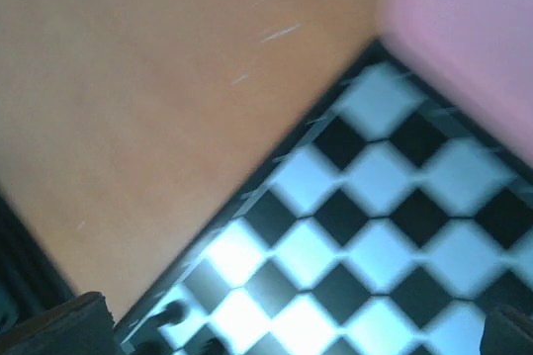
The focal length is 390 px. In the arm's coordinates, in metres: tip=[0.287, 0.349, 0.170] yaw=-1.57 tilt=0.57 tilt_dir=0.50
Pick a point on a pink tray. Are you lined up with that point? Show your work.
Pink tray: pixel (505, 29)
Where the gripper would land: (370, 252)
Gap right in the image: about 0.075 m
Gap up in the image: about 0.129 m
Image right, in the arm's axes = (cos(yaw), sin(yaw)) = (cos(-1.57), sin(-1.57)) = (0.001, -1.000)
Image up, in the arm's axes = (-sin(yaw), cos(yaw)) = (1.000, 0.001)
Move = gap right * image right + gap up * image up = 0.075 * (0.001, -1.000) + 0.129 * (1.000, 0.001) = (0.129, -0.075) m
New position = tip + move = (0.287, 0.349) + (0.129, -0.075) = (0.416, 0.274) m
Length of the move = sqrt(0.129^2 + (-0.075)^2) = 0.149 m
Lined up (within 0.02 m)? 0.149 >= 0.02, so no
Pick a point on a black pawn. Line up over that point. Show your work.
Black pawn: pixel (173, 313)
Where the gripper would land: (370, 252)
Gap right in the image: about -0.134 m
Gap up in the image: about -0.049 m
Image right, in the arm's axes = (cos(yaw), sin(yaw)) = (cos(-1.57), sin(-1.57)) = (0.001, -1.000)
Image up, in the arm's axes = (-sin(yaw), cos(yaw)) = (1.000, 0.001)
Move = gap right * image right + gap up * image up = -0.134 * (0.001, -1.000) + (-0.049) * (1.000, 0.001) = (-0.049, 0.134) m
New position = tip + move = (0.287, 0.349) + (-0.049, 0.134) = (0.238, 0.483) m
Length of the move = sqrt((-0.049)^2 + 0.134^2) = 0.143 m
Already lined up (within 0.02 m)? 0.143 >= 0.02, so no
